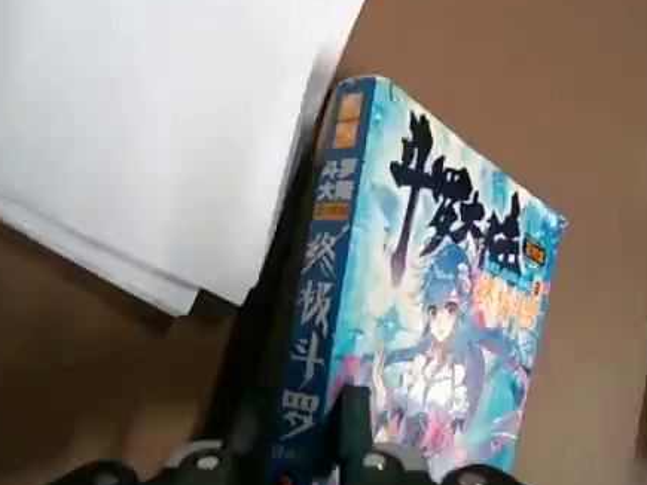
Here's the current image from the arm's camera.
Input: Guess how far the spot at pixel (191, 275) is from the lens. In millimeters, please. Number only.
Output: 163
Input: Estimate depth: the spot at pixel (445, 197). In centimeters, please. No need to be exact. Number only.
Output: 18
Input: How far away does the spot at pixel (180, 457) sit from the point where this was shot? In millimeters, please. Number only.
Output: 112
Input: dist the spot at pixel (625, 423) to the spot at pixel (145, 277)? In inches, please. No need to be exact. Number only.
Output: 22
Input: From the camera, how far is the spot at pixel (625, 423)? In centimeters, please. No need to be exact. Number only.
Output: 56
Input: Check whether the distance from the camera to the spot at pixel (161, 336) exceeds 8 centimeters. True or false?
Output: True
